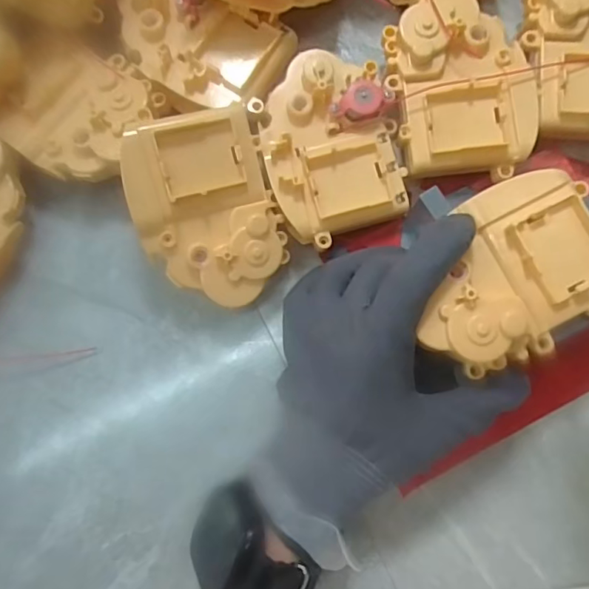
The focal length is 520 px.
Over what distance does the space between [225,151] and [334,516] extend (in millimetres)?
180

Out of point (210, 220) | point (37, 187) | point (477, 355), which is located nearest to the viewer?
point (477, 355)

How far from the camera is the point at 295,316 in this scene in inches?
10.72

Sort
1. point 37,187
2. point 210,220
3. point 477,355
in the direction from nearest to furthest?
point 477,355 → point 210,220 → point 37,187

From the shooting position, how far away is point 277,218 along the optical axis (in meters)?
0.28

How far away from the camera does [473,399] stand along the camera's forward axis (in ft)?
0.78

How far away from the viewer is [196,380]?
0.29 m

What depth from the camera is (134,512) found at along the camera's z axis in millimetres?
284

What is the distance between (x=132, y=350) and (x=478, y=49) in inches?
9.83

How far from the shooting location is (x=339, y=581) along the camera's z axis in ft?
0.91

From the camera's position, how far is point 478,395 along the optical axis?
0.778 ft

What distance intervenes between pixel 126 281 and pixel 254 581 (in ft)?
0.56

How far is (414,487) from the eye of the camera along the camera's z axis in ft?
0.91

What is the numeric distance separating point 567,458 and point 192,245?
226 millimetres

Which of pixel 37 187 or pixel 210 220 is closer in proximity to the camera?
pixel 210 220

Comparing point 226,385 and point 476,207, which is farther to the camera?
point 226,385

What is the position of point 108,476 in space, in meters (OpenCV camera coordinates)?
(-0.102, 0.100, 0.287)

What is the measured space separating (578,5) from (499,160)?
0.291ft

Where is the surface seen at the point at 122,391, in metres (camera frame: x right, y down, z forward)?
(-0.096, 0.054, 0.293)

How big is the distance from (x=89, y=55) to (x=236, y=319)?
16.6cm

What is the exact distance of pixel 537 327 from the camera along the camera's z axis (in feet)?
0.76

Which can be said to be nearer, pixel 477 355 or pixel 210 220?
pixel 477 355

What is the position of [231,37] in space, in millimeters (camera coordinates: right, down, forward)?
(-34, -141, 288)
